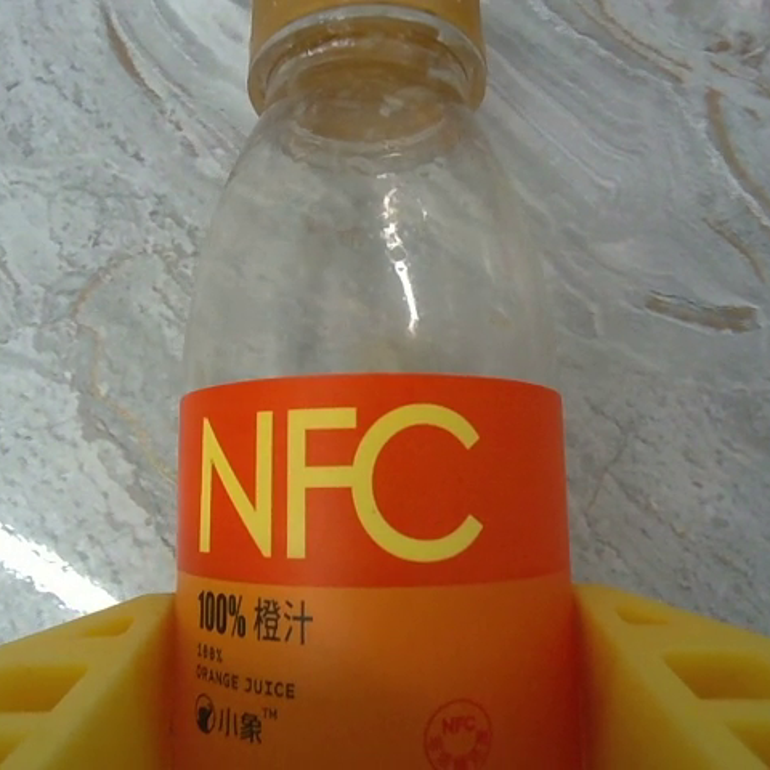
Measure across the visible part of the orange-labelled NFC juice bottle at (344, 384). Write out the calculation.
True span: about 5.1 cm
Edges: (188, 384), (552, 384)
Span in the image = 552 - 188 = 364 px
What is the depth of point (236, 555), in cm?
7.6
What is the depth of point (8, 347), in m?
0.128
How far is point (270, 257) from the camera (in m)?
0.088
